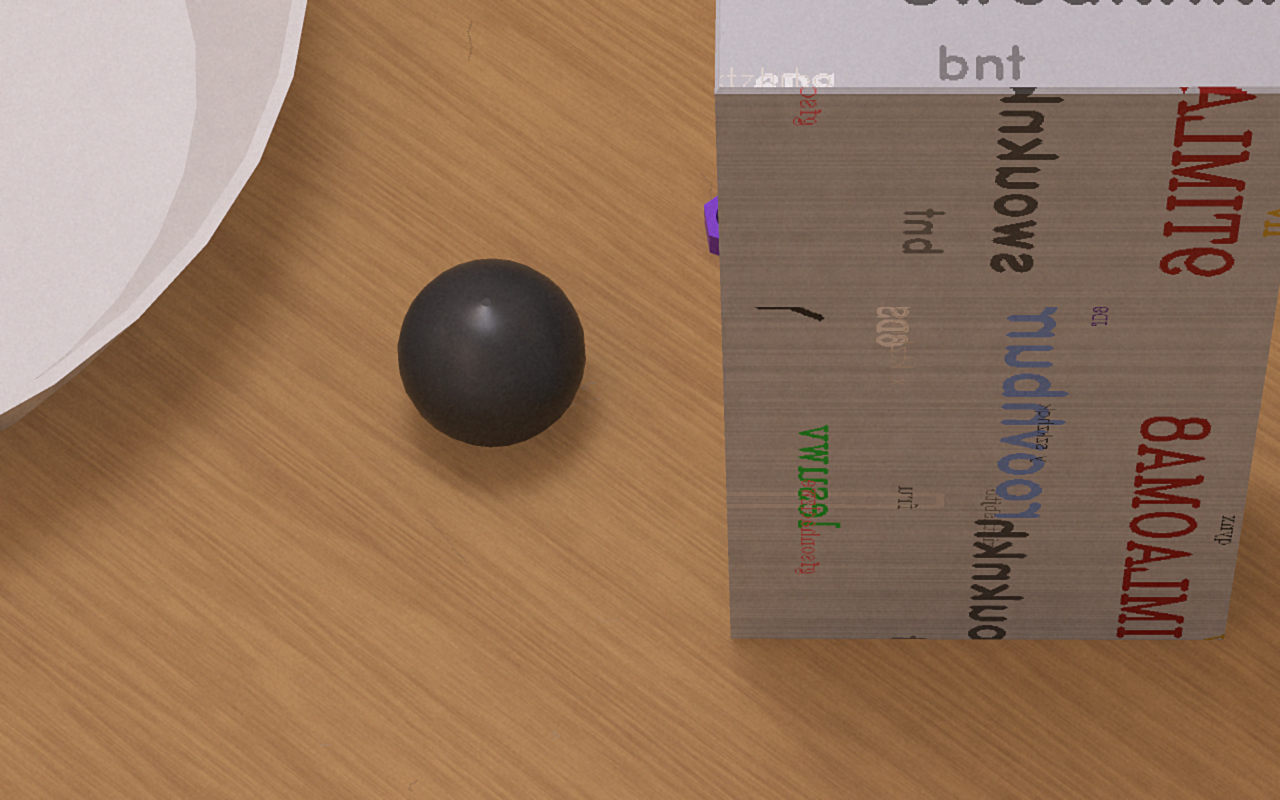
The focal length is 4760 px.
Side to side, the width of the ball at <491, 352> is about 3.6 cm.
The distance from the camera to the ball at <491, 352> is 91.5 cm.
